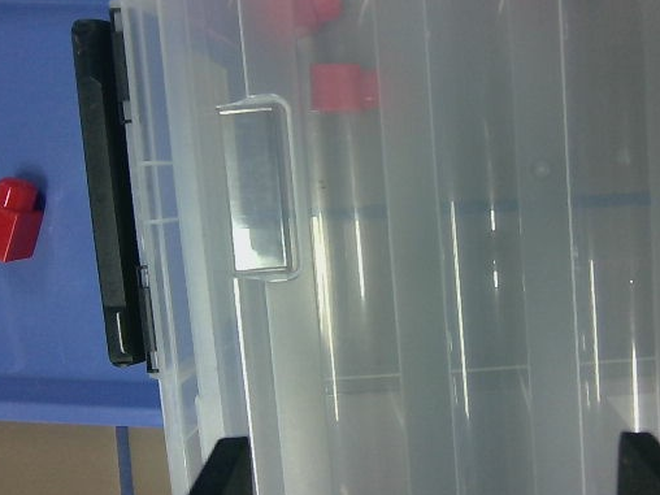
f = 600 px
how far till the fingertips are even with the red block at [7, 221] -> 0.28 m.
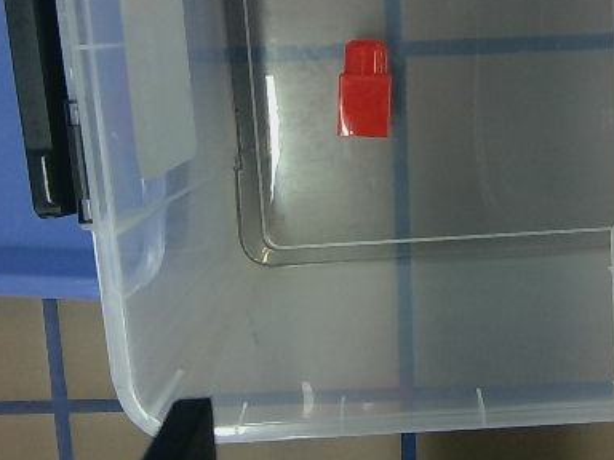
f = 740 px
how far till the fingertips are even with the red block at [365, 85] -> 0.29 m.
